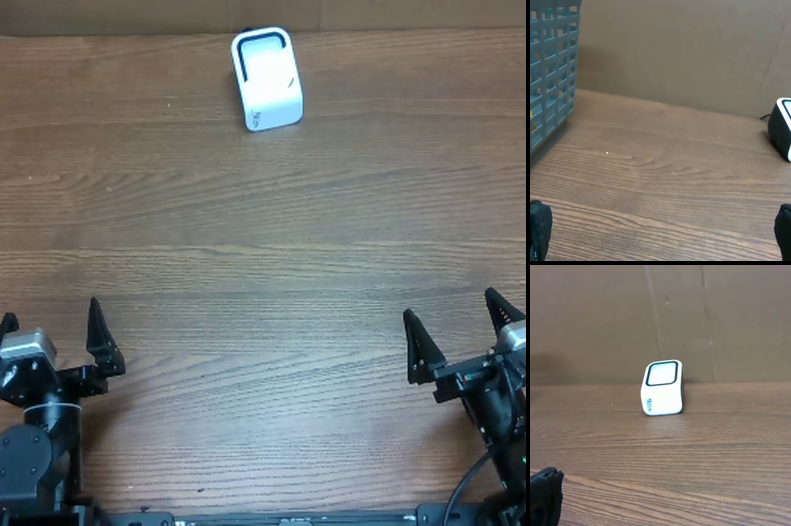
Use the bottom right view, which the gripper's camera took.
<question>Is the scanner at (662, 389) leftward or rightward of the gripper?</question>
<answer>Left</answer>
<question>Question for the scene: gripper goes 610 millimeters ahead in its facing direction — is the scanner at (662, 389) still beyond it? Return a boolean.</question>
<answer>False</answer>
